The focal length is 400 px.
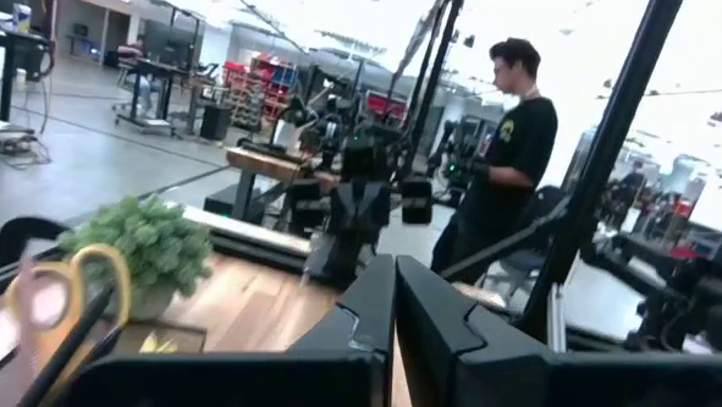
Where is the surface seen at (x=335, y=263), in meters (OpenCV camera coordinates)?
(-0.046, 0.107, 0.709)

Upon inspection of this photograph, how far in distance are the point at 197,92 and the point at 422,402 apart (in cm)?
533.1

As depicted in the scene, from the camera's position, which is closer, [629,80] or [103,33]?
[629,80]

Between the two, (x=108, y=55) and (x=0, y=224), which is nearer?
(x=0, y=224)

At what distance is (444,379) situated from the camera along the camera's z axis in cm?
6.5

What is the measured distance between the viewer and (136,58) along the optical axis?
187.66 inches

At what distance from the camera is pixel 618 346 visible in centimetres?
73.7

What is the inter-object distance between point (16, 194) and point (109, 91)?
291.8cm

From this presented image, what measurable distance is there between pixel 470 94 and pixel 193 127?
3363 mm

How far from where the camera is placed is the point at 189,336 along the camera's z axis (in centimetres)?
39.6

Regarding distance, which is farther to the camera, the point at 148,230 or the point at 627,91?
the point at 627,91

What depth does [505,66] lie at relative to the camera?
1767 millimetres

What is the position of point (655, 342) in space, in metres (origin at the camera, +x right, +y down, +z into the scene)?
(0.548, 0.259, 0.719)

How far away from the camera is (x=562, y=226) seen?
0.66 meters

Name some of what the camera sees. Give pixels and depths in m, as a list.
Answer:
- person (500, 153): 1.741 m

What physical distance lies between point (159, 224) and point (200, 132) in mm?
4964

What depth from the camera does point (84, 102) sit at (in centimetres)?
506.3

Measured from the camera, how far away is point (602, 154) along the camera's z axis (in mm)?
626
